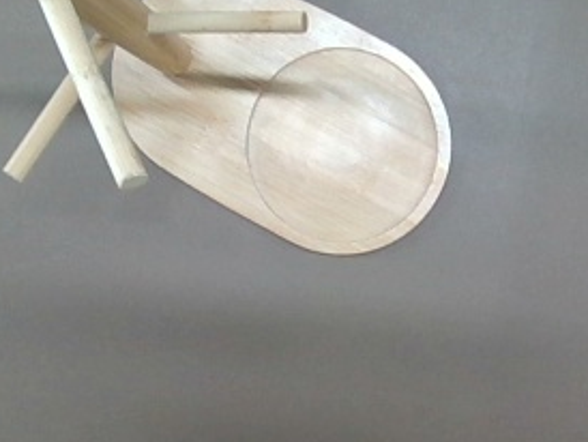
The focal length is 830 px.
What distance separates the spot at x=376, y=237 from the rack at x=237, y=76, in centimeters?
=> 13.0
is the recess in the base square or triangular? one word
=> Circular
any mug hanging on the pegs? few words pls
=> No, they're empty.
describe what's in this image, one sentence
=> A pale wooden stand with round pegs and a rounded base with a circular recess sits on a plain grey surface, seen from above.
